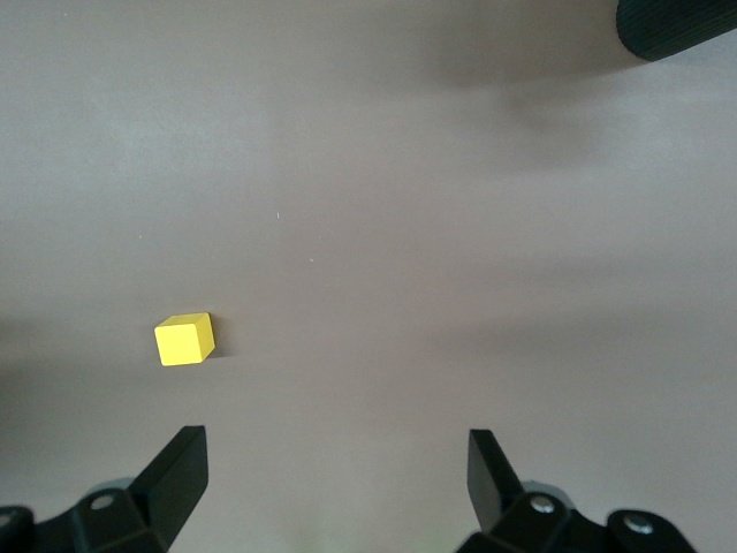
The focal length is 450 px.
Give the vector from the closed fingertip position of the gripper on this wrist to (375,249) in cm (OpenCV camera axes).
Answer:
(1.6, -9.5, 38.5)

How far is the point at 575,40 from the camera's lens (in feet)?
1.640

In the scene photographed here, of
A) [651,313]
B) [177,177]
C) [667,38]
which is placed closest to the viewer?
[667,38]

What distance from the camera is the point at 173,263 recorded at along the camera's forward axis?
0.552 m

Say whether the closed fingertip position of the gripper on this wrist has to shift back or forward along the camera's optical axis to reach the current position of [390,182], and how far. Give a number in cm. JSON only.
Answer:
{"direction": "forward", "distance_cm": 36.8}

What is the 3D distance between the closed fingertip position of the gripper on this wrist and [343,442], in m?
0.469

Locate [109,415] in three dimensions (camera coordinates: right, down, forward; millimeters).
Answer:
(-352, 184, 595)

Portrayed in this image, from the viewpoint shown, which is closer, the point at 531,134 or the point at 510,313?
the point at 531,134

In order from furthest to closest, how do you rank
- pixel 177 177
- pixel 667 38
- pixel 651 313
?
1. pixel 651 313
2. pixel 177 177
3. pixel 667 38

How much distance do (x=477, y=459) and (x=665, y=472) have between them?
644mm

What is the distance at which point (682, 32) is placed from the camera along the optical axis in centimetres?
42.1

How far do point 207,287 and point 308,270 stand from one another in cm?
12.9

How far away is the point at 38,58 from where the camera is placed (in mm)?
503

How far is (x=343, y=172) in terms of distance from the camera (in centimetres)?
52.9

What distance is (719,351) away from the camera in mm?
575

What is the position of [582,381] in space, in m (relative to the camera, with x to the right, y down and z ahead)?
(0.278, 0.137, 0.585)

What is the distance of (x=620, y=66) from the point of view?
19.90 inches

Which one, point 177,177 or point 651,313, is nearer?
point 177,177

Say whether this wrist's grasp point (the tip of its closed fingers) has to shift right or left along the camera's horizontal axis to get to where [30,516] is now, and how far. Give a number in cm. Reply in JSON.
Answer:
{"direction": "left", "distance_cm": 8.4}

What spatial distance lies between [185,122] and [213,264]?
6.67 inches

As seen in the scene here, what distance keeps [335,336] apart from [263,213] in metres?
0.178

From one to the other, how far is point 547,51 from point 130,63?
1.560 ft

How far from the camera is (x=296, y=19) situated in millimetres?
495

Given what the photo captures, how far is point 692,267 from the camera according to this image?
0.553 metres

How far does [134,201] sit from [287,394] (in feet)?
1.010

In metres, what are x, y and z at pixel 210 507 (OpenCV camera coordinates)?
(-0.228, 0.324, 0.624)
